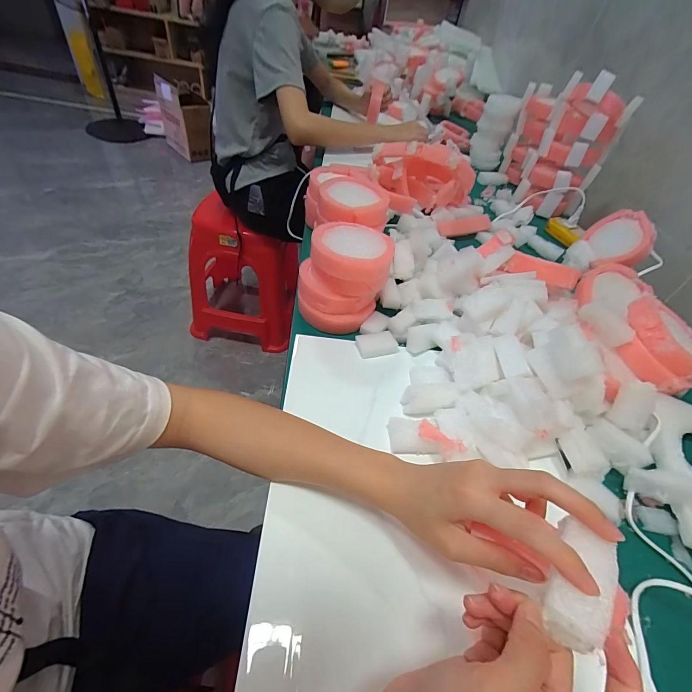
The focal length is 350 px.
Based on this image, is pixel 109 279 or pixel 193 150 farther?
pixel 193 150

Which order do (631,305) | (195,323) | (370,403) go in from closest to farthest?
(370,403), (631,305), (195,323)

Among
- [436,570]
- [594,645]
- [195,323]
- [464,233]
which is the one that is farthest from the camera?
[195,323]

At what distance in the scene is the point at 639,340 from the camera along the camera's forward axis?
16.45 inches

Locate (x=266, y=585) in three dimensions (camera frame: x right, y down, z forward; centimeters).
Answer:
(-6.3, 19.0, 28.1)

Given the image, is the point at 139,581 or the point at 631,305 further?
the point at 631,305

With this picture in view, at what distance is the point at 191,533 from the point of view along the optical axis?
1.567ft

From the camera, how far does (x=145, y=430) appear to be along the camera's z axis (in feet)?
0.931

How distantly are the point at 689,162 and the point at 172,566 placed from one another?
1.154 meters

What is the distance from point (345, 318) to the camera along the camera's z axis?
0.449 meters

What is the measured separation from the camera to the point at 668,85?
30.11 inches

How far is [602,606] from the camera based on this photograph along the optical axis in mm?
172

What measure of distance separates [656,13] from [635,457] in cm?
100.6

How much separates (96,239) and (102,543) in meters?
1.709

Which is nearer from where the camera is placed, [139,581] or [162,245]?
[139,581]

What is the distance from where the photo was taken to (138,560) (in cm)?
42.4

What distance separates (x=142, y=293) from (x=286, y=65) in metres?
1.081

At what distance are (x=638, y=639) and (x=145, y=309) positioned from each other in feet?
5.176

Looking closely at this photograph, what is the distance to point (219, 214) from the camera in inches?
43.33

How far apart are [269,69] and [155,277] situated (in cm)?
108.6

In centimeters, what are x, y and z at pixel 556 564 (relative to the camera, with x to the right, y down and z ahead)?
(10.8, 11.2, 18.2)

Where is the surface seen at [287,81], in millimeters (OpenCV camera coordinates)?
(-124, -559, 749)

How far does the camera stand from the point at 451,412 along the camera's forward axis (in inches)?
14.11
